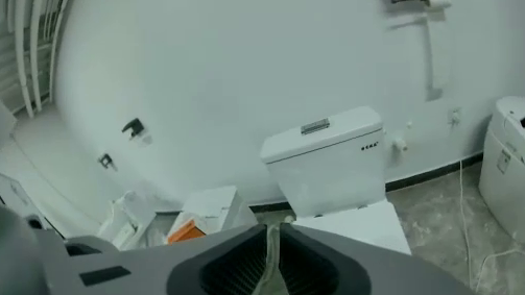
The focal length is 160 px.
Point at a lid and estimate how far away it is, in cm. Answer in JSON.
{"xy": [357, 122], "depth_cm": 39.6}
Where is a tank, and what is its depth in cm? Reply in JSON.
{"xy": [327, 165], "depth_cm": 44.8}
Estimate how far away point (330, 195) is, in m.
0.52
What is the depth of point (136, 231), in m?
1.00
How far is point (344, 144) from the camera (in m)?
0.40
